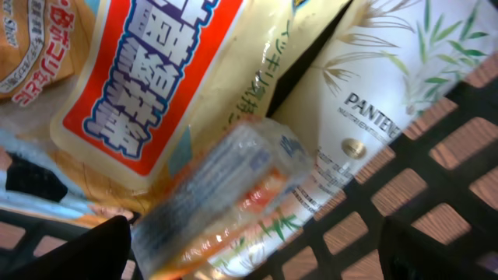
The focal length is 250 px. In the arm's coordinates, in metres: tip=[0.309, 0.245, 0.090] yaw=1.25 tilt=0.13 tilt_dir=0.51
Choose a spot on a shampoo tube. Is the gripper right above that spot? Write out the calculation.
Shampoo tube: pixel (407, 46)
Going straight down, the gripper lands at: (247, 230)
Error right in the image ≈ 0.069 m
Error up in the image ≈ 0.059 m
Image right, in the arm's axes = (cos(yaw), sin(yaw)) = (cos(1.25), sin(1.25)) = (0.315, 0.949)
Image up, in the arm's axes = (-sin(yaw), cos(yaw)) = (-0.949, 0.315)
Move = error right × image right + error up × image up = 0.069 × (0.315, 0.949) + 0.059 × (-0.949, 0.315) = (-0.034, 0.084) m
Goal = tip + move = (0.309, 0.245) + (-0.034, 0.084) = (0.275, 0.329) m
Distance to move = √((-0.034)² + 0.084²) = 0.091 m
Lined up (within 0.02 m)? 0.091 ≥ 0.02, so no
